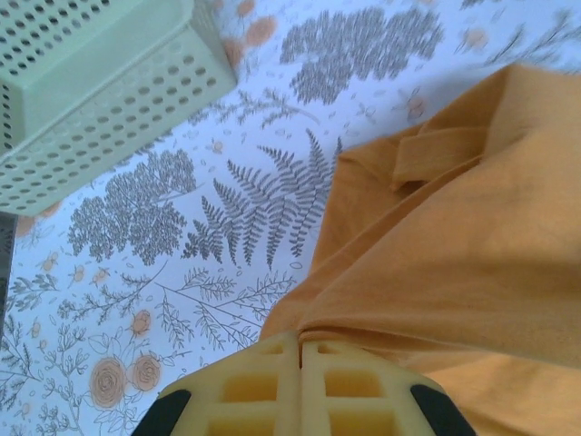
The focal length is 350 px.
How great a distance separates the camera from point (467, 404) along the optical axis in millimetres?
184

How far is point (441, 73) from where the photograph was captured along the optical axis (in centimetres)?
25.0

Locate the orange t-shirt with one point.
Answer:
(454, 254)

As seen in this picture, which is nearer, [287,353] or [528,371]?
[287,353]

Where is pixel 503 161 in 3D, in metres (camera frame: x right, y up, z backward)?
(0.081, 0.022, -0.136)

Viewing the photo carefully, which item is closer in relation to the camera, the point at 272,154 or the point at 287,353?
the point at 287,353

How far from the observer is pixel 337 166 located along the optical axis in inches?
10.03

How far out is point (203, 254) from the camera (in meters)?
0.286

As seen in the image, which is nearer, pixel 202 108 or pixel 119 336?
pixel 119 336

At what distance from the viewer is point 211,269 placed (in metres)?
0.280

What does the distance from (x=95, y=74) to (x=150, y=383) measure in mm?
336

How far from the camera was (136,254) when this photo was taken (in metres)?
0.313

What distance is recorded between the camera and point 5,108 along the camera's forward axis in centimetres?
41.3

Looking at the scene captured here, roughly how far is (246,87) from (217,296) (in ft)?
0.597

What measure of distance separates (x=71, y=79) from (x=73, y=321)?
280 millimetres

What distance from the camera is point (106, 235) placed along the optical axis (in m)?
0.333

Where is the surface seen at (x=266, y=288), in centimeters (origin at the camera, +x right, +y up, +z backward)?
(-2.0, -5.1, -25.9)

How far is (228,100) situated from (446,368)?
26.7 cm
